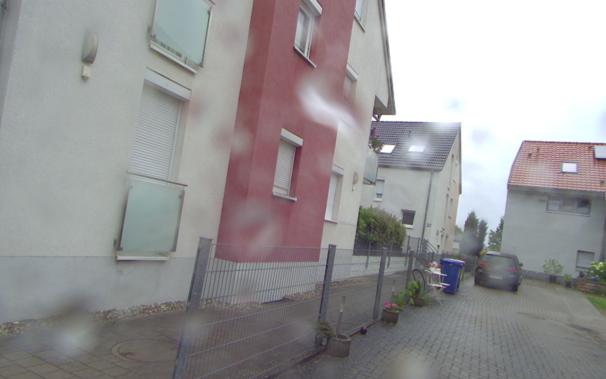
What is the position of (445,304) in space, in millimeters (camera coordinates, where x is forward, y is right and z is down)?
(10378, 3716, 2879)

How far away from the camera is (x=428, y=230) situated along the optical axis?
24.6m

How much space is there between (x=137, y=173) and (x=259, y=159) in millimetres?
2158

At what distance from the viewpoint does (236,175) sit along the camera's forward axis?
7.34 meters

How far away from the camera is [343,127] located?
11.7 metres

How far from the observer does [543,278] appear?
25356 mm

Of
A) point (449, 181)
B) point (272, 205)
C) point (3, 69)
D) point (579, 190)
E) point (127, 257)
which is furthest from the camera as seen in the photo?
point (449, 181)

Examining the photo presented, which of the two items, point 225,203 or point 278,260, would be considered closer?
point 225,203

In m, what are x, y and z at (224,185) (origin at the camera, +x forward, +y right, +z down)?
(7.39, -1.41, -0.05)

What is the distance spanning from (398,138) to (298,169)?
2203 centimetres

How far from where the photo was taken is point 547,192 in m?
25.8

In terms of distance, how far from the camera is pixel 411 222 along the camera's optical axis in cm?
2794

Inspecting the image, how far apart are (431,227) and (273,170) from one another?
18.9 metres

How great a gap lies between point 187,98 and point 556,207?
2679 centimetres

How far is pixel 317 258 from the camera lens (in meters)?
9.79

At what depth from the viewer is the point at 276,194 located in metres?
7.92

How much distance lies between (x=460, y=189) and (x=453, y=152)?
5957mm

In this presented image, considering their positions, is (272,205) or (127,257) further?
(272,205)

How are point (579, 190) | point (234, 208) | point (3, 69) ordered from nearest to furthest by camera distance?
1. point (3, 69)
2. point (234, 208)
3. point (579, 190)

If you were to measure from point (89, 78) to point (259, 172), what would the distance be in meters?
3.12

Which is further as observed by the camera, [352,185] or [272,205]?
[352,185]

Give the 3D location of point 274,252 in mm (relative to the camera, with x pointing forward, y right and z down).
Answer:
(8103, -564, 1222)

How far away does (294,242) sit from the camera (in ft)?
28.9
